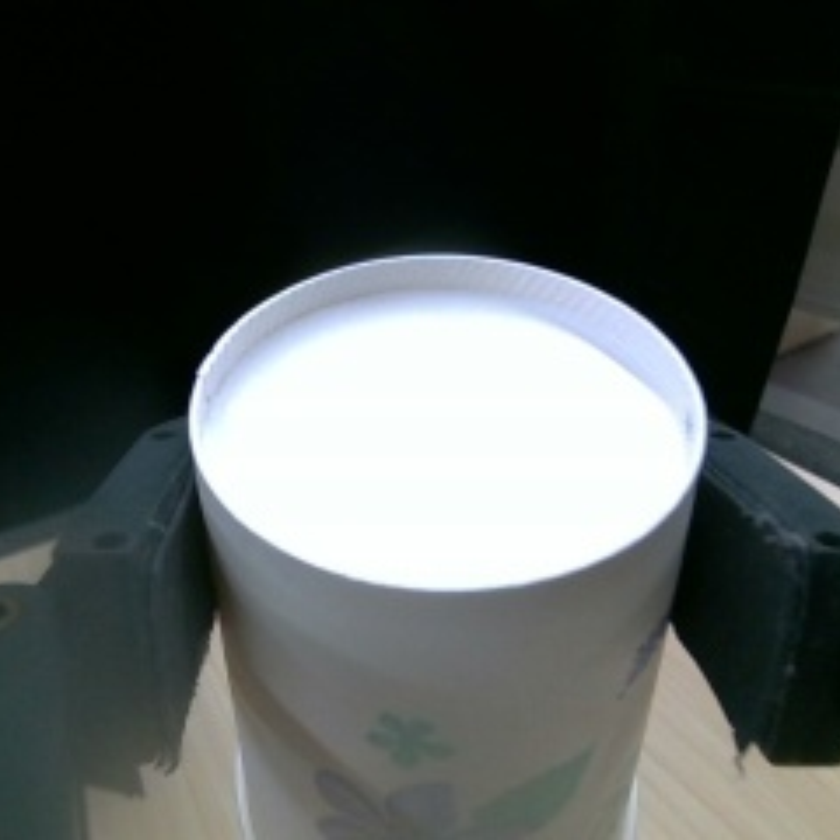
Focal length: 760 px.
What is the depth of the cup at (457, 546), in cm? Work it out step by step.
Actual size: about 4.8 cm
Edges: (211, 546), (680, 546)
Apparent size = 680 - 211 = 469 px
Distance = focal length * actual size / apparent size = 760 * 4.8 / 469 = 7.8 cm
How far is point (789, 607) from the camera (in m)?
0.073
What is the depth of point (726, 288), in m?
1.291
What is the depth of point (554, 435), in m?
0.083
